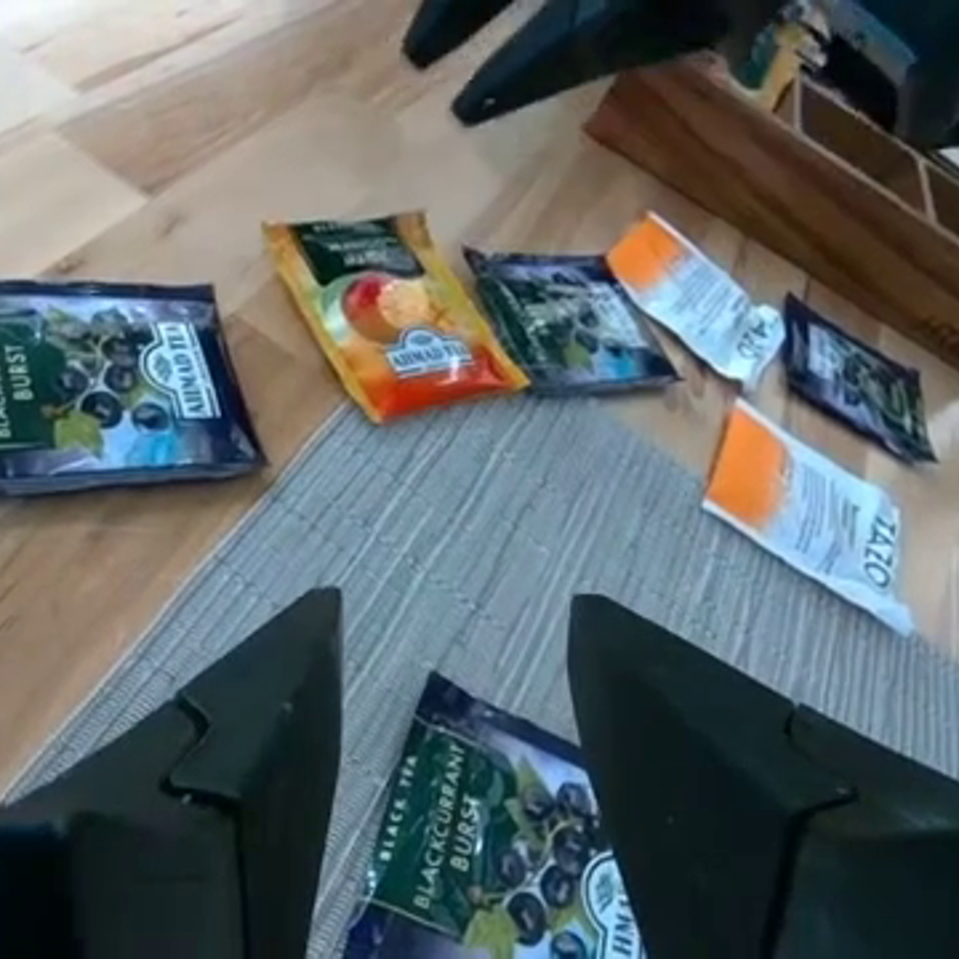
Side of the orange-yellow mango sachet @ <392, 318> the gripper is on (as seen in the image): right
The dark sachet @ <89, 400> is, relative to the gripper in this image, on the left.
